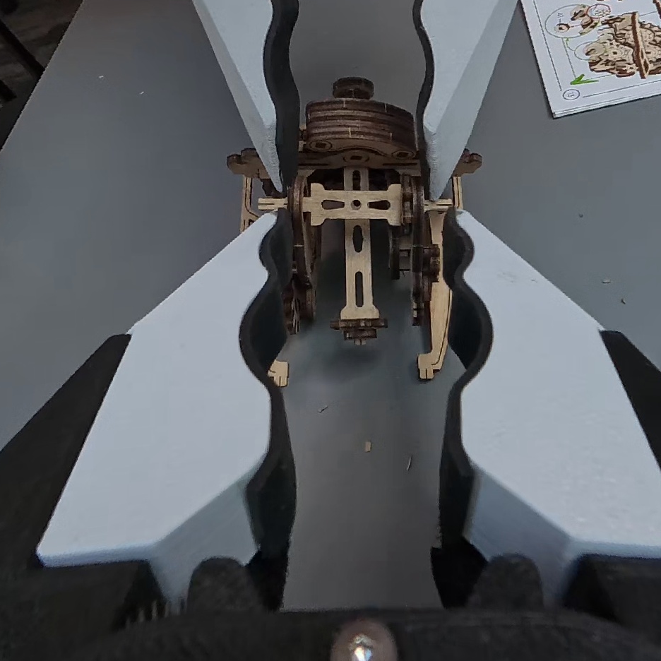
The vector from the model seen at (356, 206) to the point at (638, 272) has a length of 9.1 cm.
Going straight from the point at (313, 11) to the point at (354, 58) covers 6.0 cm.
The real-world distance between the point at (328, 585) and the point at (373, 441) is approximately 4.0 cm.
Comparing the point at (313, 11) with the model seen at (356, 206), the object at greater depth is the point at (313, 11).
The picture puts the point at (32, 282) at a depth of 27.0 cm.
Between the point at (354, 58) and the point at (638, 272), the object deeper in the scene is the point at (354, 58).
Of the pair the point at (328, 585) and the point at (602, 513), the one farther out is the point at (328, 585).
Relative to the camera, the point at (373, 441) sits at a depth of 17.6 cm.
